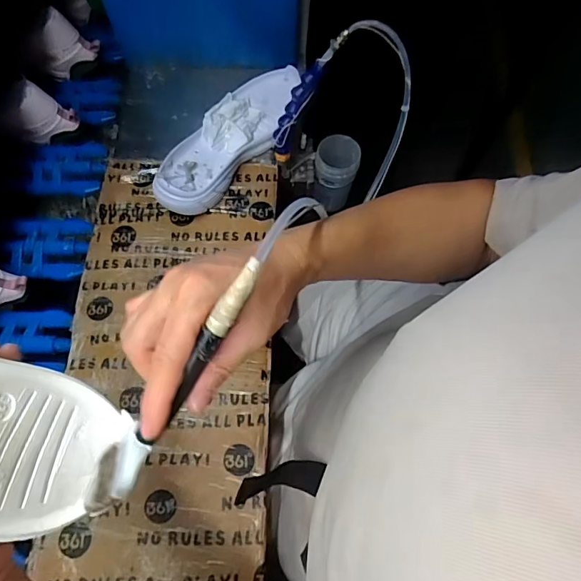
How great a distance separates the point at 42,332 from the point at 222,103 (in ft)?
1.341

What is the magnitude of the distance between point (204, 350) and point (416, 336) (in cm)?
12.7

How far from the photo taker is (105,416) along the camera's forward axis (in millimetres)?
289

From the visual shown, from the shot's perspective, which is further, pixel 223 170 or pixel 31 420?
pixel 223 170

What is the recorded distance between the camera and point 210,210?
0.596 m

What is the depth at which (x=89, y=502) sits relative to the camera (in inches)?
10.58

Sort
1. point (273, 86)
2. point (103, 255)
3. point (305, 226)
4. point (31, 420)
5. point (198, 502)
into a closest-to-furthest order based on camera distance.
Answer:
point (31, 420) < point (305, 226) < point (198, 502) < point (103, 255) < point (273, 86)

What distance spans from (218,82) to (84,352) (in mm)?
463

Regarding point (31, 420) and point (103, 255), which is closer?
point (31, 420)

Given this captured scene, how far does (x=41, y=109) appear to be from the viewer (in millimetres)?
618

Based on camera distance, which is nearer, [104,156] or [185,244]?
[185,244]

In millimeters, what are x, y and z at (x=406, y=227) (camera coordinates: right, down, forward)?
(90, -51, 352)

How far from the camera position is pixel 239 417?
1.673 ft

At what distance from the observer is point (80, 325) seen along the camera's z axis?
54.2cm

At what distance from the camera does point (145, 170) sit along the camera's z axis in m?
0.626

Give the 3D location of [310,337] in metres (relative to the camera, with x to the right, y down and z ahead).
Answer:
(0.028, 0.071, 0.685)

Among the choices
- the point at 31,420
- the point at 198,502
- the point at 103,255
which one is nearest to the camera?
the point at 31,420

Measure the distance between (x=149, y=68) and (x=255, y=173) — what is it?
27.2 cm

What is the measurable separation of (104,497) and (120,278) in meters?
0.344

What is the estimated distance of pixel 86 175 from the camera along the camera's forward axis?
0.671 m

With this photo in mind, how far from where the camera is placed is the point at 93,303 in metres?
0.552

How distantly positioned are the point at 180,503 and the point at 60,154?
0.548m

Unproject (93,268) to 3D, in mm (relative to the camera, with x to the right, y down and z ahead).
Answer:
(-263, -32, 574)
